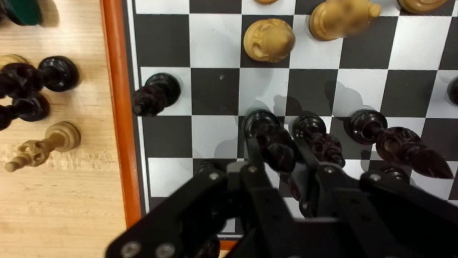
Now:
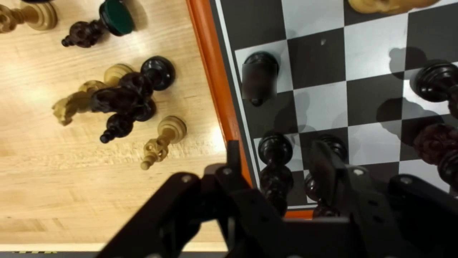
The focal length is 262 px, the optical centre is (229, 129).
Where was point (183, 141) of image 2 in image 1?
[75, 151]
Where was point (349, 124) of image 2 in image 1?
[238, 156]
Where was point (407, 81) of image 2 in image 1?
[286, 125]
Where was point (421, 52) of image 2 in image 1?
[298, 103]
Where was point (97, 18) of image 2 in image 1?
[0, 1]
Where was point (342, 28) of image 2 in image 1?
[238, 68]
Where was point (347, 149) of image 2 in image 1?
hidden
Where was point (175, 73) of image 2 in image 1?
[78, 78]
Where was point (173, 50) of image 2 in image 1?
[80, 54]
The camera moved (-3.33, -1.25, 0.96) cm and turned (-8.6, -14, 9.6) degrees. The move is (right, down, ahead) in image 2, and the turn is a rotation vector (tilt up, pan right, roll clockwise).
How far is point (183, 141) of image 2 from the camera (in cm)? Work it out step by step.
In image 1: (75, 151)
Lens distortion: small
With the camera's turn undone = (75, 151) rotated by (8.6, 14, -9.6) degrees = (154, 129)
Parallax in x = 154 - 183 = -29 px
Pixels from centre = 154 - 229 = -75 px
Depth = (focal length · move right - pixels from centre · move ahead) / parallax = (262 · (-3.33) - (-75) · 0.96) / (-29) = (-872.46 - (-72)) / (-29) = -800.46 / (-29) = 27.6 cm
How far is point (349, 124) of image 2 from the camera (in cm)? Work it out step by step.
In image 1: (238, 156)
Lens distortion: small
With the camera's turn undone = (238, 156) rotated by (8.6, 14, -9.6) degrees = (305, 109)
Parallax in x = 305 - 349 = -44 px
Pixels from centre = 305 - 229 = 76 px
Depth = (focal length · move right - pixels from centre · move ahead) / parallax = (262 · (-3.33) - 76 · 0.96) / (-44) = (-872.46 - 72.96) / (-44) = -945.42 / (-44) = 21.5 cm
